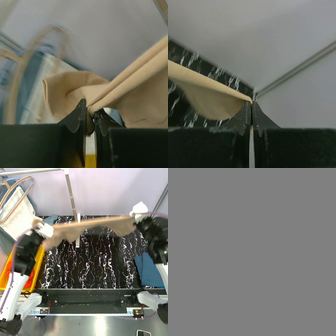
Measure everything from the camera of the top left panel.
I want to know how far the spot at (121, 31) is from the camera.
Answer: 54.9 centimeters
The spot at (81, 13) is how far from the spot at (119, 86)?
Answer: 46.6 centimeters
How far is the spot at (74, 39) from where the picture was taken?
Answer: 56.8 centimeters
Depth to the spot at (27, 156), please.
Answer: 3.2 centimeters
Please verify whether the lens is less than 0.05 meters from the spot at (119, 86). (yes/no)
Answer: no
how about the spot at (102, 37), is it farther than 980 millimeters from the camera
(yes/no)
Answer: no
